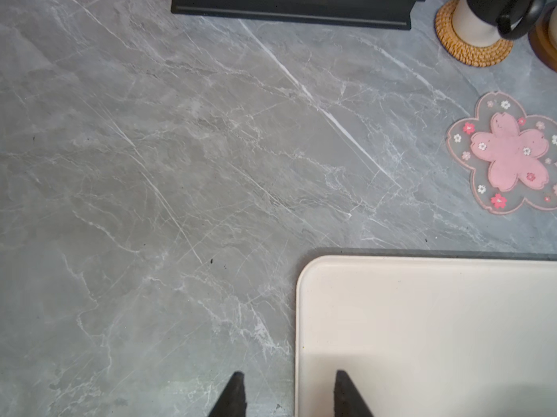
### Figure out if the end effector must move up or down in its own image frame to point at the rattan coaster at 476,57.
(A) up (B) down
(A)

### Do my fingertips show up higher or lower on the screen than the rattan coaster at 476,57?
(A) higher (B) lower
(B)

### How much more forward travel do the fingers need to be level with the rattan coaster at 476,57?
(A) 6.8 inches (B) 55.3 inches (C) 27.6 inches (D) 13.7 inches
(D)

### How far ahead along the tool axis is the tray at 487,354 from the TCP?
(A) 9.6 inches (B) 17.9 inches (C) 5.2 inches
(C)

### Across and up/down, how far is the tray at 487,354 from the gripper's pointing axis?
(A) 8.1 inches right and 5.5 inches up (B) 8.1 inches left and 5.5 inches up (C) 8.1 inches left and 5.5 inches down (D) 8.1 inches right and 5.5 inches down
(D)

